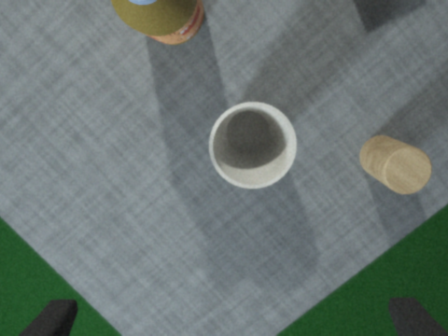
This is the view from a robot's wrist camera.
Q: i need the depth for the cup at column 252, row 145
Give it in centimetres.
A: Depth: 42.3 centimetres.
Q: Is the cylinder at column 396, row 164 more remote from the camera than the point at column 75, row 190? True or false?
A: false
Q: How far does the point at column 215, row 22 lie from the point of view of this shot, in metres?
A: I'd say 0.404 metres.
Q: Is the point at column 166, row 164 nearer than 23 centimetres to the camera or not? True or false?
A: false
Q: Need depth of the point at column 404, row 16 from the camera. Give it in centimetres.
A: It's roughly 40.1 centimetres from the lens.
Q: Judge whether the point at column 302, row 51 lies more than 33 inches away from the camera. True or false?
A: false
